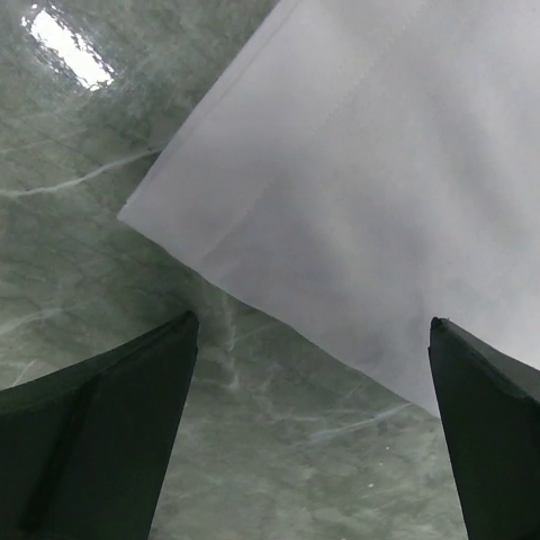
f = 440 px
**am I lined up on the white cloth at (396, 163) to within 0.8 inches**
No.

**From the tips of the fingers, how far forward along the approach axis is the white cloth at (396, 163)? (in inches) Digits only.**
1.3

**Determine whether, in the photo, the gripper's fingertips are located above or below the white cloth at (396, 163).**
Below.

